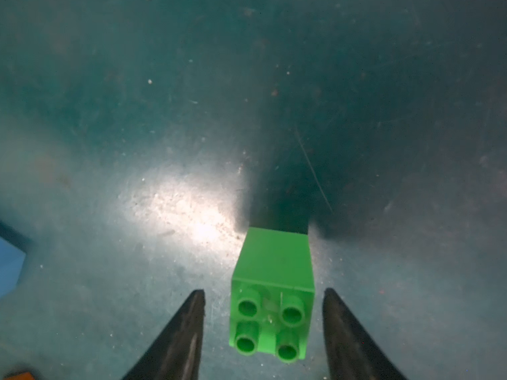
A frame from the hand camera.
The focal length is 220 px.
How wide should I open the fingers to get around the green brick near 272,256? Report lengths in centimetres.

3.1 cm.

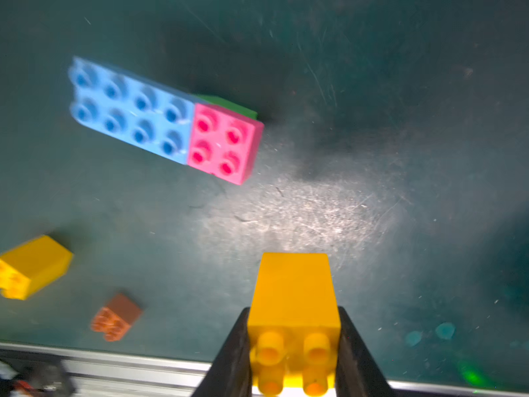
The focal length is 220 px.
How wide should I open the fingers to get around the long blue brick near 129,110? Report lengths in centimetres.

3.3 cm.

